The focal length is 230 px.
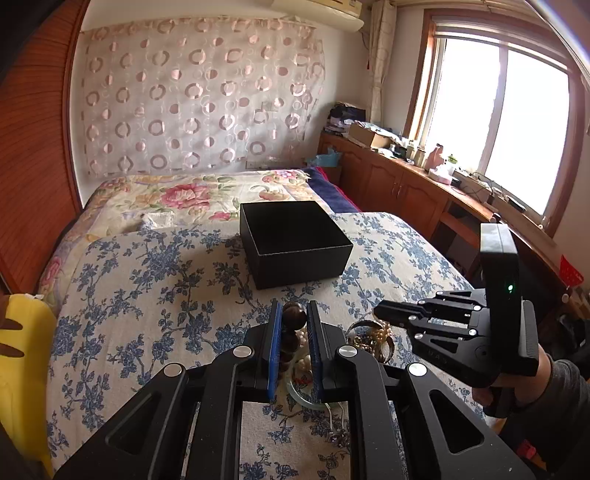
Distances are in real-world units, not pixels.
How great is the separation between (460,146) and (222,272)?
1993 mm

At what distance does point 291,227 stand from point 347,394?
0.329 meters

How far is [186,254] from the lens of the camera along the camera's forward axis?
31.3cm

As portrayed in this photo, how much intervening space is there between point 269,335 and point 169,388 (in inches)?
1.80

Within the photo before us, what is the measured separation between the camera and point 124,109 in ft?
3.985

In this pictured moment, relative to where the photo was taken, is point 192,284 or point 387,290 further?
point 387,290

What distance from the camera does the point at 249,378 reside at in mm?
67

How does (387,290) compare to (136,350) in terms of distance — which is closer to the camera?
(136,350)

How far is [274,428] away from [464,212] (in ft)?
4.841

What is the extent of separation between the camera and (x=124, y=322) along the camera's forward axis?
0.202m

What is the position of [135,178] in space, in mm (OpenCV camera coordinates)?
(-952, -437, 1057)

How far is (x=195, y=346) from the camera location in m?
0.207

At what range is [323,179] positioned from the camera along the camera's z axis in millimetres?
1435

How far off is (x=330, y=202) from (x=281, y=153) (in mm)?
1174

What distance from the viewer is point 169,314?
0.229 m

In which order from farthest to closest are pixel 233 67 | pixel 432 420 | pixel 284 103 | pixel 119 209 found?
pixel 284 103, pixel 233 67, pixel 119 209, pixel 432 420

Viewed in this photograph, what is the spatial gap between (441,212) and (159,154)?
2.255 metres

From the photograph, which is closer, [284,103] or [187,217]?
[187,217]

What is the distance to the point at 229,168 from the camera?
6.645 ft

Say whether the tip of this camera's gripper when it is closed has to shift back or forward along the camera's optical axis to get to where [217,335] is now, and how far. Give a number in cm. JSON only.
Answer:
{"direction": "forward", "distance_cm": 9.2}

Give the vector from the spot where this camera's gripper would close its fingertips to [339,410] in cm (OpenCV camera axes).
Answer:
(4.3, 11.7, 4.5)

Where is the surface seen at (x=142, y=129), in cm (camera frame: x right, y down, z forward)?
(-131.4, -104.8, 141.7)

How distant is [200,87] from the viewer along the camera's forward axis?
4.682 ft

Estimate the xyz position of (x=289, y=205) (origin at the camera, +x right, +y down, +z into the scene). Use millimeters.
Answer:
(-8, -76, 366)

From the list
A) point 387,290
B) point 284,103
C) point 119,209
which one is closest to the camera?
point 387,290

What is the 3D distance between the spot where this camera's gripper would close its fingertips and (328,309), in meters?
0.157

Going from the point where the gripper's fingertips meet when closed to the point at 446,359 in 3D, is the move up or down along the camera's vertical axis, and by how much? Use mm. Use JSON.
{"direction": "down", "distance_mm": 47}
